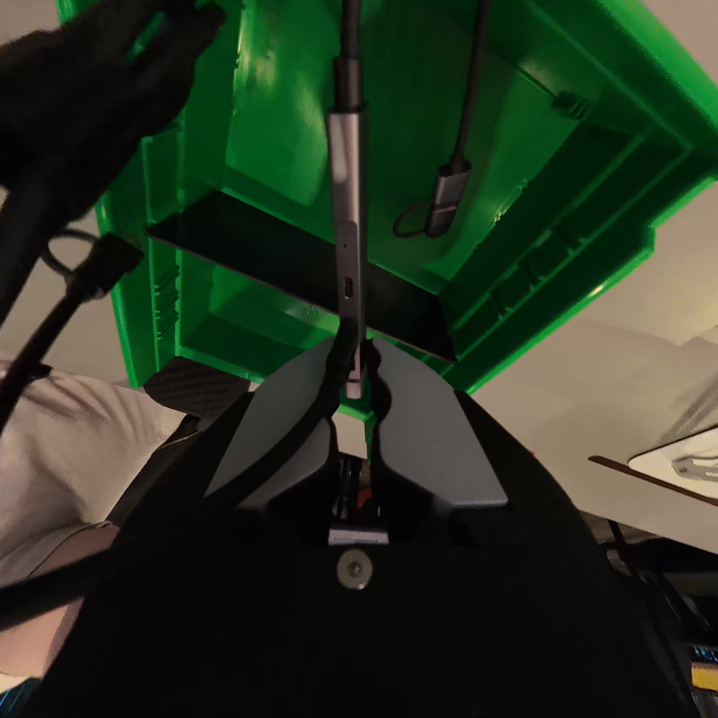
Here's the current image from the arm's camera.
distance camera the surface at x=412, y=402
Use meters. 0.092m
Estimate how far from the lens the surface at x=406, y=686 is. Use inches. 1.5in
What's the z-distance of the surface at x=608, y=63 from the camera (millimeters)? 97mm
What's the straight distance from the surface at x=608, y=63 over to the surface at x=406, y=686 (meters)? 0.166m
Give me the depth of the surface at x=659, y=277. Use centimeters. 22.9cm
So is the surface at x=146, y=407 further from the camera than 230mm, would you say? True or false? True
